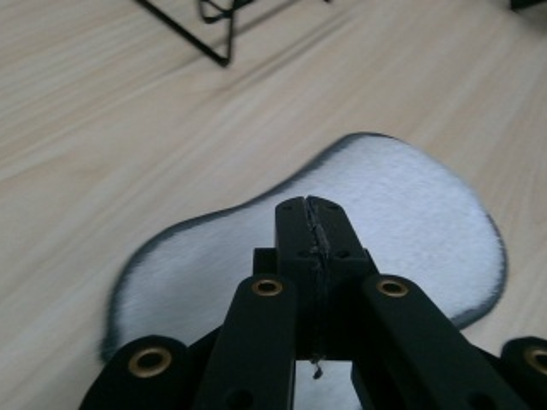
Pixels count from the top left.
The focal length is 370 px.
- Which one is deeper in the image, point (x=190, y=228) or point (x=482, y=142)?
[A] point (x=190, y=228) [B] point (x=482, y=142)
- B
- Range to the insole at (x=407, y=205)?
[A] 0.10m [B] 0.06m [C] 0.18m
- C
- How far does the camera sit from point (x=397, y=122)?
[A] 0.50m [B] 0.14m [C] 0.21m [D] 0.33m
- C
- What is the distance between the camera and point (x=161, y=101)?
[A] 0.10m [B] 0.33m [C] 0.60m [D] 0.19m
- D
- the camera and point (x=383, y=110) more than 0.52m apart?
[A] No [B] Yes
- A
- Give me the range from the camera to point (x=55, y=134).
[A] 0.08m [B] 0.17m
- B
